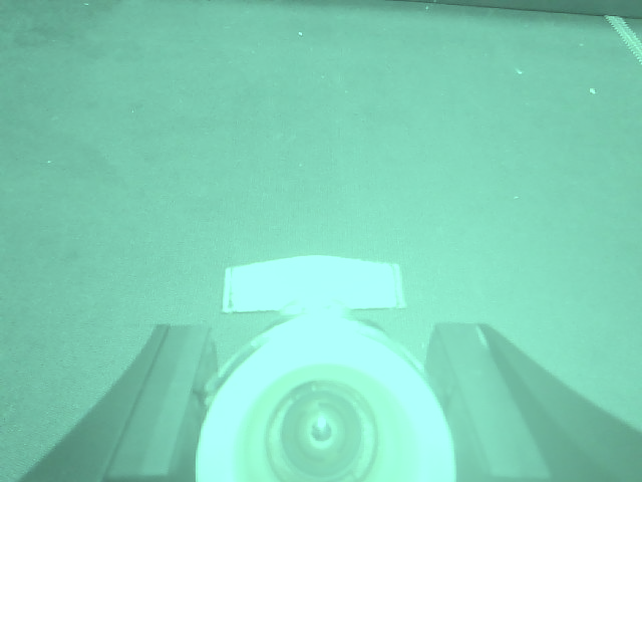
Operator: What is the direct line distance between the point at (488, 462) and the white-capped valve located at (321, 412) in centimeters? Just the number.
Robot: 3.5
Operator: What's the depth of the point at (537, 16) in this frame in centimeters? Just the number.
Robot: 80.0
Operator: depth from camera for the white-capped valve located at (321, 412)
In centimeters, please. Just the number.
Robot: 9.9
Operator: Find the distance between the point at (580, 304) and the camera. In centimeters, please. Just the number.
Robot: 43.7
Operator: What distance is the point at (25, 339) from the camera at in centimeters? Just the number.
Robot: 38.8
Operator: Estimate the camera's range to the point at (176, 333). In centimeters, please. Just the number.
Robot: 10.4
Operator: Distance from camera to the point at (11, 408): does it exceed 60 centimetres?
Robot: No.
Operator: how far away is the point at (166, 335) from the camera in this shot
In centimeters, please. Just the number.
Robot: 10.4
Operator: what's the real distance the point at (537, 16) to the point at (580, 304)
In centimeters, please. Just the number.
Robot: 55.6
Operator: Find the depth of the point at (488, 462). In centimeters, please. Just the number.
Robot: 7.4
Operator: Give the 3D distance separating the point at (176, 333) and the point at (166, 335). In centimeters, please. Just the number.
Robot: 0.2
